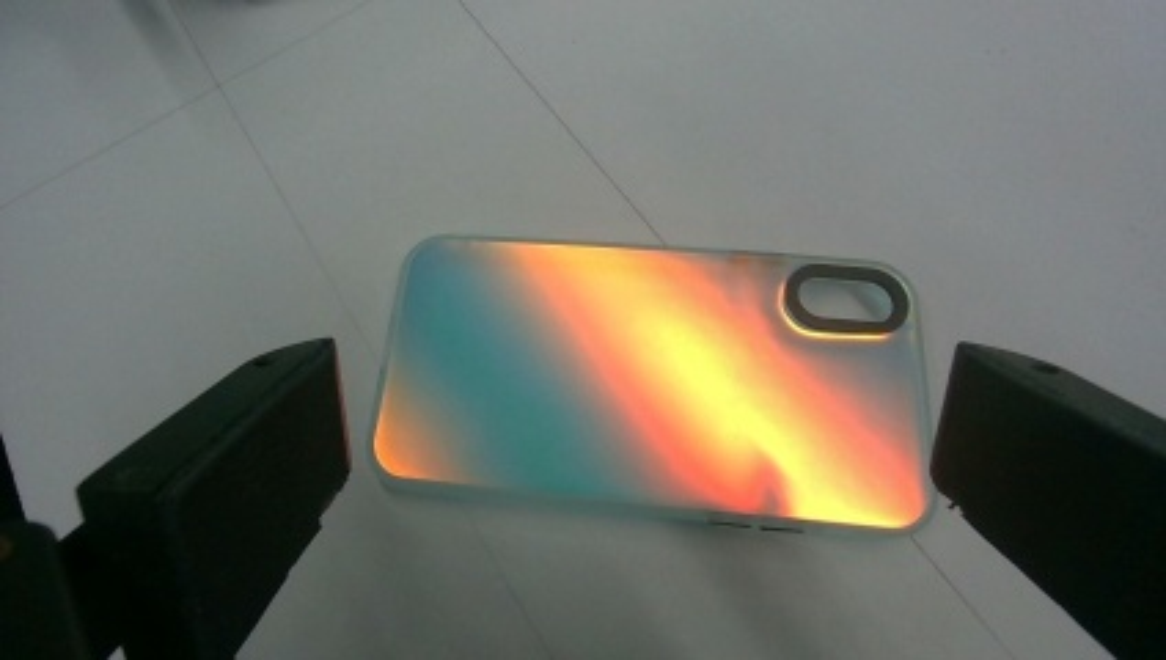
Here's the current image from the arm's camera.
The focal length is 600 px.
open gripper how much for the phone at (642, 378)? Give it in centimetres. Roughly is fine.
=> about 7cm
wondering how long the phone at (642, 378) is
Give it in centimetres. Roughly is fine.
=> about 15cm
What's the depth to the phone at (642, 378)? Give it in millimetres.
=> about 161mm
